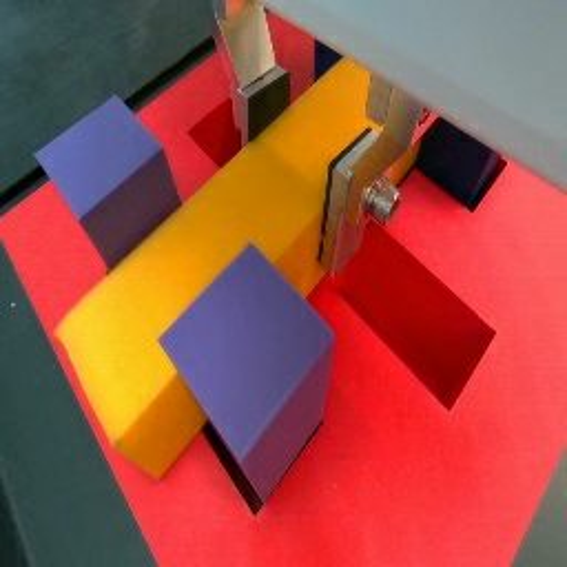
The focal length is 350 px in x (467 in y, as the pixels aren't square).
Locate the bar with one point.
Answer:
(211, 277)

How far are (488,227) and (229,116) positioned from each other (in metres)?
0.147

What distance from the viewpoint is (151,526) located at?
0.115 metres

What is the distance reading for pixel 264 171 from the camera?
0.422ft

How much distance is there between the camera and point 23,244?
166mm

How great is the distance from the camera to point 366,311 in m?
0.193

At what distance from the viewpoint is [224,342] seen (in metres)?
0.080

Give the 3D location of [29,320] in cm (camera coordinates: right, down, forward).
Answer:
(-15.3, 1.6, 21.2)

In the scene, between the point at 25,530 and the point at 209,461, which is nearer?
the point at 209,461

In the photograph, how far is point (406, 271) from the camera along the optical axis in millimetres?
160

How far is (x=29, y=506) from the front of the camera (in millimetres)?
169

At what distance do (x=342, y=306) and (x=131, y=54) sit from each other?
248 mm

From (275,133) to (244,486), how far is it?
0.338 feet

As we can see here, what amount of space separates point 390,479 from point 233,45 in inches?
4.94

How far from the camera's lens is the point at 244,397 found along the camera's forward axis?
0.074m

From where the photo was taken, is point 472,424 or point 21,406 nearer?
point 472,424

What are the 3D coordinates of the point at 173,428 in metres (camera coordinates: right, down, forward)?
(-0.032, 0.034, 0.109)

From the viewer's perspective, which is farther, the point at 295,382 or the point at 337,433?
the point at 337,433

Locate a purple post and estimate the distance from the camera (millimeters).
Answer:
(111, 171), 106 millimeters
